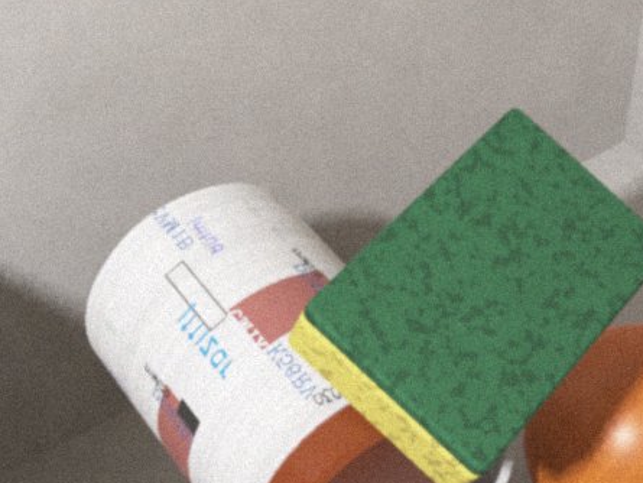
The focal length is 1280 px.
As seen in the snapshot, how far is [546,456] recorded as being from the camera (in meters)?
0.443

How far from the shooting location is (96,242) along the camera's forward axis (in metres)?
0.472

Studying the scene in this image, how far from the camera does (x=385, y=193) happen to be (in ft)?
1.805

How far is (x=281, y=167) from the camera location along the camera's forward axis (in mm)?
503

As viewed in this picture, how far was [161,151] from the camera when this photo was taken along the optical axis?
46.3 centimetres

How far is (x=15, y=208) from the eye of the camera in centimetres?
44.1

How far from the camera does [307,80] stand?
48.2 centimetres
